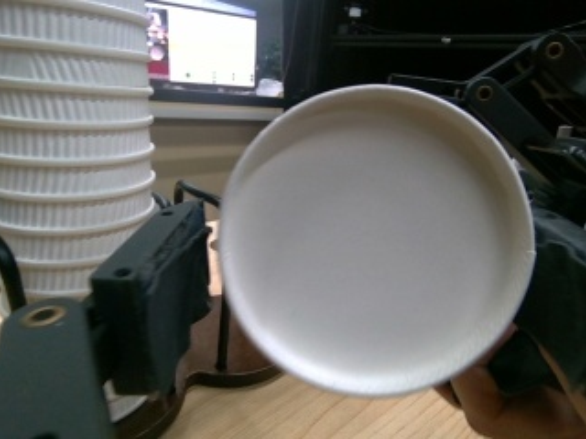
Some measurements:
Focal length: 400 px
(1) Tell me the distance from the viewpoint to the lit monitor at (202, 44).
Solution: around 198.0 cm
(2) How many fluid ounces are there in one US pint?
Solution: There are 16 US fluid ounces in one US pint.
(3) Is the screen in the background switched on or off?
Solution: Switched on
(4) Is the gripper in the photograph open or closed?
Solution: Open around a cup
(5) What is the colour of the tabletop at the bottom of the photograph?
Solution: Light brown
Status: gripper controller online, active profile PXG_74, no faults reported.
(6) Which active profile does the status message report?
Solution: The status message reports the active profile as PXG_74.
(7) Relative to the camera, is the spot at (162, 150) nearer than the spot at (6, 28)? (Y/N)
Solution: N
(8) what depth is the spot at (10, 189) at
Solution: around 17.6 cm
